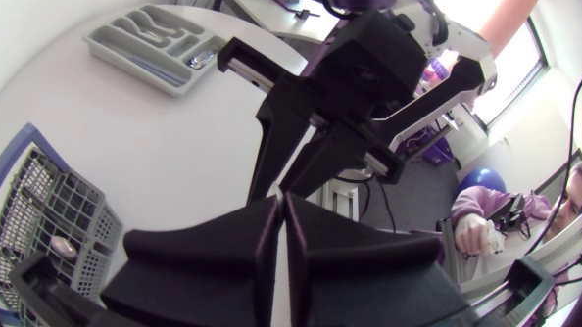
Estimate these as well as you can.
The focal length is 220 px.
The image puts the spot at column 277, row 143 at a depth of 129 mm.
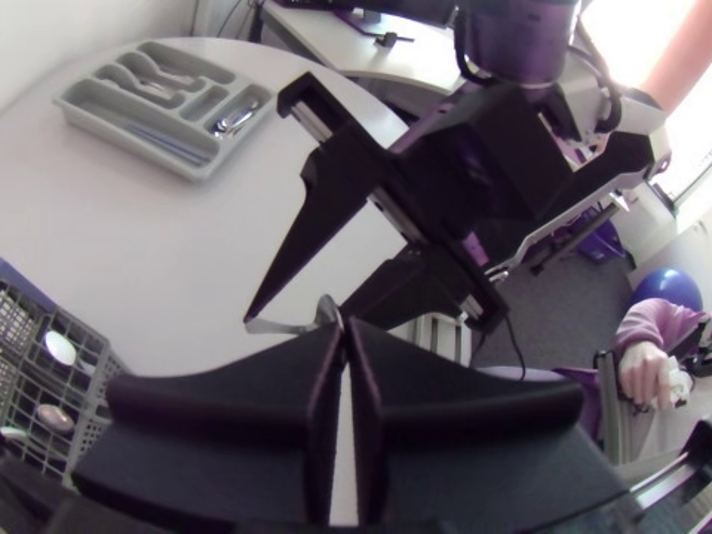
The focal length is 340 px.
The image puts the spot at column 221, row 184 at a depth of 467 mm.
